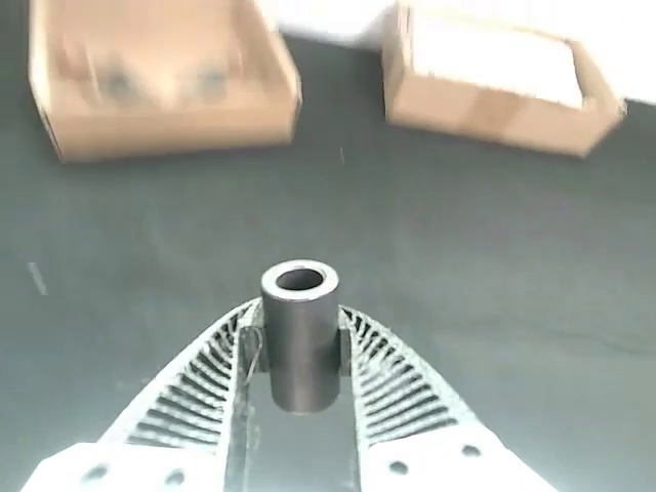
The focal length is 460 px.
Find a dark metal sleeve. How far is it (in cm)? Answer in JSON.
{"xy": [303, 323], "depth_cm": 10.9}
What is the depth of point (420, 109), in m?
0.365
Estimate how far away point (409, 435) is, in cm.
8.4
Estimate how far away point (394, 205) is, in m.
0.331
